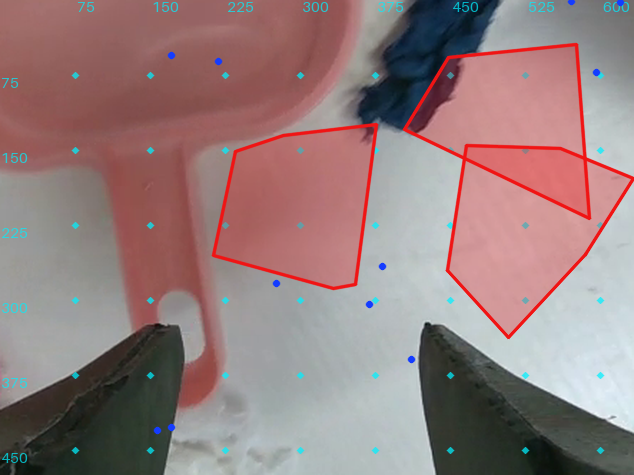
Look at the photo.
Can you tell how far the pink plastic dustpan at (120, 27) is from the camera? ~20.4 centimeters.
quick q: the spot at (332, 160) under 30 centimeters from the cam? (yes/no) Yes.
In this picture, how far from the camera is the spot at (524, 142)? ~21.6 centimeters.
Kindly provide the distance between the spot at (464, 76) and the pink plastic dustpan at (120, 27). ~11.4 centimeters.
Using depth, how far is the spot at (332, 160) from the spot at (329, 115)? ~1.6 centimeters.
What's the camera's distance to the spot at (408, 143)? ~21.6 centimeters.
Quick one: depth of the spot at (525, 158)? ~21.7 centimeters.
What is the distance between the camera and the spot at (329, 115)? ~21.3 centimeters.
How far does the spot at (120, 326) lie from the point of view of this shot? ~23.5 centimeters.
